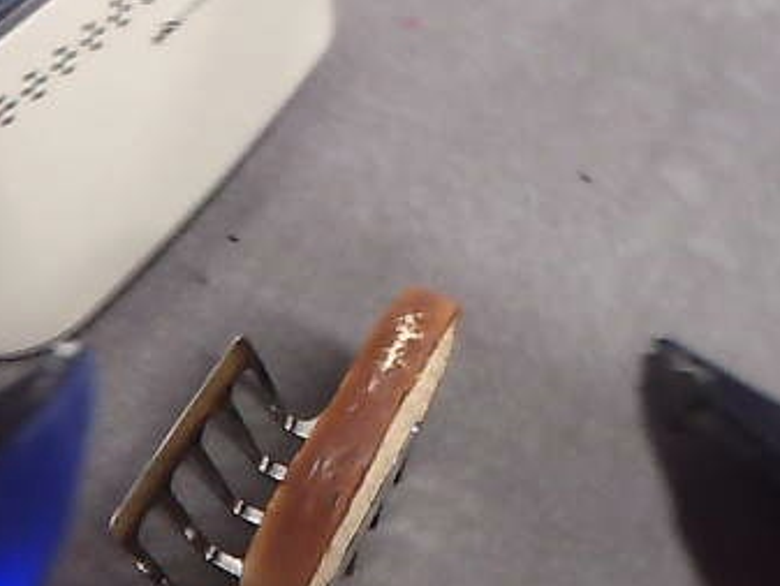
Input: how much do i slide the jaws over and up or down so they're lined up on the brown crust @ <346, 459>
Output: 6 millimeters to the left and 88 millimeters down
Input: how far in front of the tool tip is the brown crust @ <346, 459>, along the approach
Output: 104 millimeters
